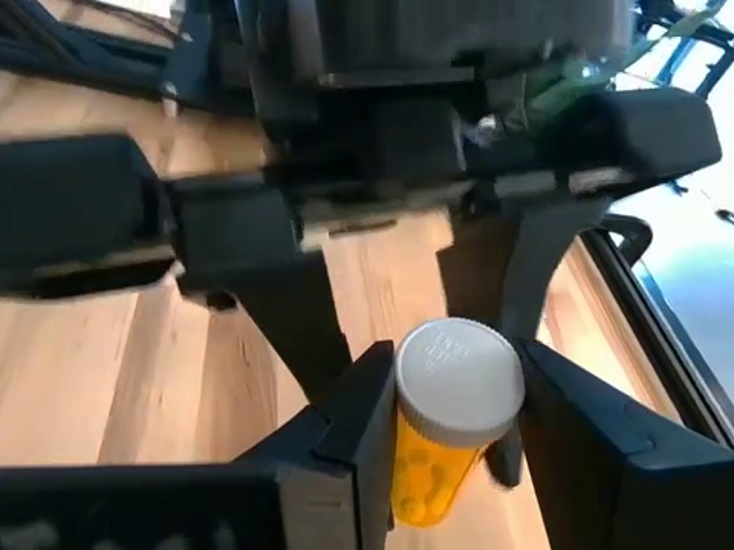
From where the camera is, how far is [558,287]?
0.450 m

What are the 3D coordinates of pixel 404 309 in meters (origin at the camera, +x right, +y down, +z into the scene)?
(0.030, 0.027, 0.383)

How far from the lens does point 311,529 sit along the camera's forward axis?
0.045m

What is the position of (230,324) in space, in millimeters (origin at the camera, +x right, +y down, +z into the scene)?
(-89, 33, 334)

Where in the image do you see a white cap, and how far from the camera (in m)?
[457, 372], 0.096 m

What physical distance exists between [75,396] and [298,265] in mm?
225

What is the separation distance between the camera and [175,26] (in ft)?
1.861

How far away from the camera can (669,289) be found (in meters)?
2.034

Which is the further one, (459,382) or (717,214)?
(717,214)

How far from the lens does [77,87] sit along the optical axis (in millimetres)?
459

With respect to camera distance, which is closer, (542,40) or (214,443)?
(542,40)

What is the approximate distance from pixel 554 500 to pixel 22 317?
318 mm

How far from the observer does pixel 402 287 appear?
1.305 feet

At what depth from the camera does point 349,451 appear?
6.2cm

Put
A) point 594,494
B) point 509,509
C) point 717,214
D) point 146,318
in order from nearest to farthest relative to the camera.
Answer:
point 594,494, point 509,509, point 146,318, point 717,214

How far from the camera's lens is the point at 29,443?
258 mm

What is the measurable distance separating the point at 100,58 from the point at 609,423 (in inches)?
20.75

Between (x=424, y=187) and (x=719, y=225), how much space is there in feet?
10.305
